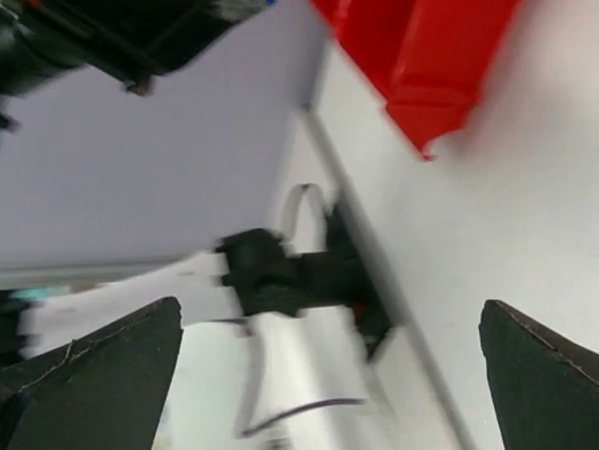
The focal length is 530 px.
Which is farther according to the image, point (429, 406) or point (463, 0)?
point (429, 406)

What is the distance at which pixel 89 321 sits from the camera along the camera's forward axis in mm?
510

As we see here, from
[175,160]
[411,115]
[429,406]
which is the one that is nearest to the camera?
[411,115]

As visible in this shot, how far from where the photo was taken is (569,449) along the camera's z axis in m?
0.08

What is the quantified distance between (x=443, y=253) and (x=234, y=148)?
18.06 inches

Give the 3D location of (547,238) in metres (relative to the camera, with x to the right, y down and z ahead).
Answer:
(0.157, 0.009, 0.317)

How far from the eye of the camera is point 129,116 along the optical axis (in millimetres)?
734

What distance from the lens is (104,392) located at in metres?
0.11

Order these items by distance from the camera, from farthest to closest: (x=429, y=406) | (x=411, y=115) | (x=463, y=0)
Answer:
(x=429, y=406), (x=411, y=115), (x=463, y=0)

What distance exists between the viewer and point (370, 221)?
0.57 meters

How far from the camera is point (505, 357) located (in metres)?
0.12

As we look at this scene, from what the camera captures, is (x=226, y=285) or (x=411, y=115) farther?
(x=226, y=285)

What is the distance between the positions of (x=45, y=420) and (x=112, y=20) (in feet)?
0.87

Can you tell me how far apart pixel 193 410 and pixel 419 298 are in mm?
2090

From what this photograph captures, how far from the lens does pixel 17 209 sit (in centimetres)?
79.8

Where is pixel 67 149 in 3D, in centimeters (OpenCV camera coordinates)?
(-31.6, -10.2, 74.8)

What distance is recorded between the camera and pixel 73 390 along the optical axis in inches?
3.77

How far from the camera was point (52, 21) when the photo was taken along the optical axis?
29.5 cm

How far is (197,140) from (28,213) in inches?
10.74

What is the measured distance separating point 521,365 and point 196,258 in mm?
461

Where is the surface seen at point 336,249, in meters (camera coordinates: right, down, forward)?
(0.044, 0.030, 0.619)

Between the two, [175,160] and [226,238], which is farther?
[175,160]

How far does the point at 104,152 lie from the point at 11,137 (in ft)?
0.37
